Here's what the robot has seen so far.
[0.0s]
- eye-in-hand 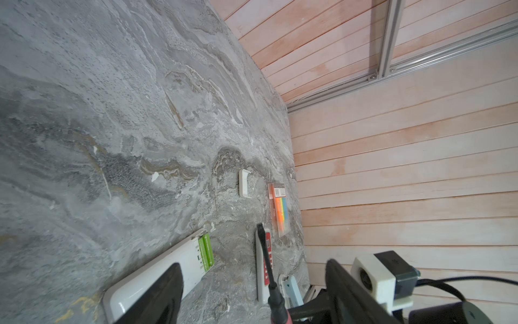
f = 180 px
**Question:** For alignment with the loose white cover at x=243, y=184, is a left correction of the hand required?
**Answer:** yes

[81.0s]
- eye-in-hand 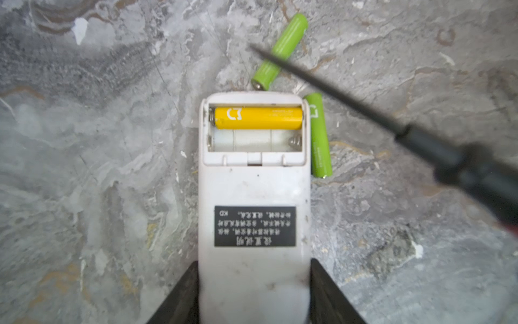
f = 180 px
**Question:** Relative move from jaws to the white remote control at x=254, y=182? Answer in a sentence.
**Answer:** The end effector reaches the white remote control at x=254, y=182 with its fingertips after moving 0.0 in to the right, 1.8 in up and 0.4 in forward.

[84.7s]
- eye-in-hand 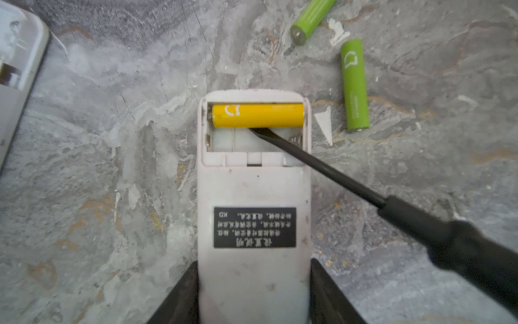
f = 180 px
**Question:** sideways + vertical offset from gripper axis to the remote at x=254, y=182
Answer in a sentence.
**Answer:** In the plane perpendicular to the gripper's axis, the tool must move to align with the remote at x=254, y=182 by 0.0 in to the right and 1.8 in up.

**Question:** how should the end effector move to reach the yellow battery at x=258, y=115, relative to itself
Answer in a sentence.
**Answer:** To bring the fingertips to the yellow battery at x=258, y=115, the gripper must move 0.1 in to the right, 2.8 in up and 0.9 in forward.

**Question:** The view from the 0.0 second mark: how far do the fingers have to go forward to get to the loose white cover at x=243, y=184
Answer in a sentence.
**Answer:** The fingertips would draw level with the loose white cover at x=243, y=184 after a forward move of 10.3 in.

